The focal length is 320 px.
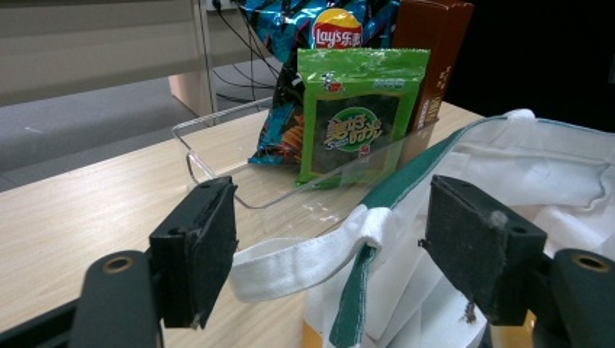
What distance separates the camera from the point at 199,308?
7.2 cm

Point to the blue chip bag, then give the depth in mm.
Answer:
[290,44], 296 mm

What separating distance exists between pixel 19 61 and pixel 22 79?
0.203 ft

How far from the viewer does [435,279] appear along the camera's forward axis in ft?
0.850

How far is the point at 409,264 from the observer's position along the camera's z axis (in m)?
0.264

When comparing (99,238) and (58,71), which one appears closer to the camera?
(99,238)

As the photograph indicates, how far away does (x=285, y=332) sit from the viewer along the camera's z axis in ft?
0.769

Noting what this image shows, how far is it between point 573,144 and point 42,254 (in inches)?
18.46

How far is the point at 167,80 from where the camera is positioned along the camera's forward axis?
221.7 centimetres

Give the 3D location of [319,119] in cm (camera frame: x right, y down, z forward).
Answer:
(1.2, -5.2, 30.1)

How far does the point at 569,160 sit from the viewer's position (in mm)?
269

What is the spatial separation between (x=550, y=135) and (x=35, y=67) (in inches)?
60.08

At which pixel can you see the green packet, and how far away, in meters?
(353, 115), 0.304 meters

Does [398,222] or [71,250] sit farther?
[71,250]

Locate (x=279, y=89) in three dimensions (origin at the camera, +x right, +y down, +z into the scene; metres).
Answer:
(-0.029, -0.089, 0.330)

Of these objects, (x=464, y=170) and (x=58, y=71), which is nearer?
(x=464, y=170)

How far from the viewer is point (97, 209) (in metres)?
0.324

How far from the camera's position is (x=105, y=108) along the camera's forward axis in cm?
185.7

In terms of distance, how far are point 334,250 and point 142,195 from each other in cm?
27.1
